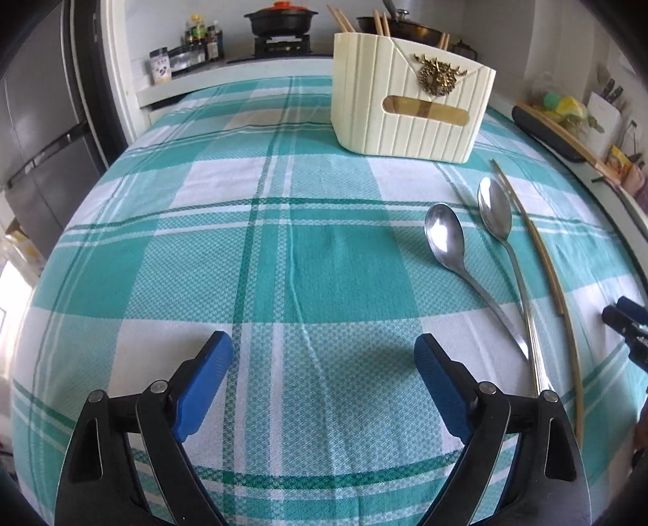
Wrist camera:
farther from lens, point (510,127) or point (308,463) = point (510,127)
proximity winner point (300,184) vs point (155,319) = point (155,319)
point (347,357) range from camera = 11.4 centimeters
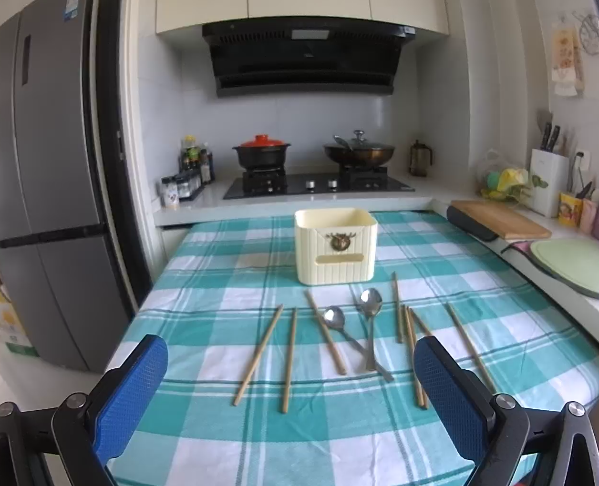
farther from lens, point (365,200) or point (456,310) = point (365,200)
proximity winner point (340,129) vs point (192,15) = point (192,15)
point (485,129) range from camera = 102.0 centimeters
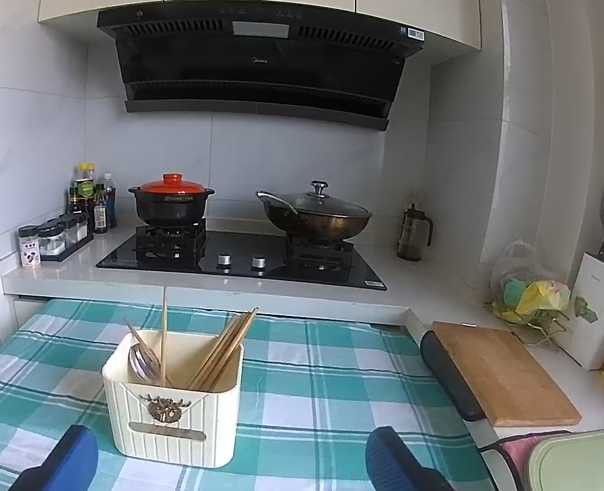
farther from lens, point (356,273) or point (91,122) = point (91,122)
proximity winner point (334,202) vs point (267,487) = point (267,487)
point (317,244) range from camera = 106.7 centimeters
